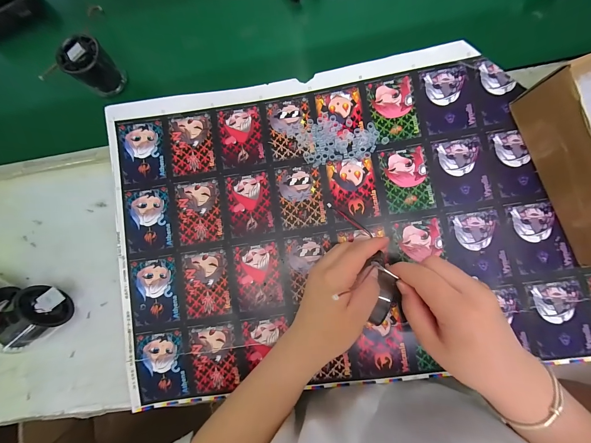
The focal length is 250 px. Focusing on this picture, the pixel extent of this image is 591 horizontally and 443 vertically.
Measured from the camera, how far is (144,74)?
380 millimetres

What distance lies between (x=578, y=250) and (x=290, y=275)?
1.075ft

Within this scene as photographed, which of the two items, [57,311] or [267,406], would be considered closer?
[267,406]

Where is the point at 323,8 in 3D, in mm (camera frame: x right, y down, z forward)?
(43, -321, 379)

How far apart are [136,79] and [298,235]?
0.342m

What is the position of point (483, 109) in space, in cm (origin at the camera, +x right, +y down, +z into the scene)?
(23.3, -13.9, 31.1)

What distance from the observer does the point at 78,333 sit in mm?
322

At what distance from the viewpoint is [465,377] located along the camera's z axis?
20.6 cm

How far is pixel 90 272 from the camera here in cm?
33.5

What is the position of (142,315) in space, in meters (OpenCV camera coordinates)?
(-0.193, 0.118, 0.317)

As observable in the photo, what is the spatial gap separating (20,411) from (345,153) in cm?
53.8

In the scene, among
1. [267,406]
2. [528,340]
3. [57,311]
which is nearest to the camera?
[267,406]

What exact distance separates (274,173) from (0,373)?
0.444 metres

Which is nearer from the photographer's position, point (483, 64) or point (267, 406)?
point (267, 406)

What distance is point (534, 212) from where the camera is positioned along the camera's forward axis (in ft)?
0.974

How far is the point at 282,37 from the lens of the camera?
15.60 inches

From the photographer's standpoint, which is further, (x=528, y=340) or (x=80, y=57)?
(x=80, y=57)

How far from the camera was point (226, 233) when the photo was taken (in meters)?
0.325

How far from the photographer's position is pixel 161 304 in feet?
1.044

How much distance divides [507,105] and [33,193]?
63.2cm

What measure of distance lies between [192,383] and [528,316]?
0.401 m

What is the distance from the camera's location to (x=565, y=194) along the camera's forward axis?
0.278 m

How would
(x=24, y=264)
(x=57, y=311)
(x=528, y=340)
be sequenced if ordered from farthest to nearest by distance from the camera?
(x=24, y=264) > (x=57, y=311) > (x=528, y=340)
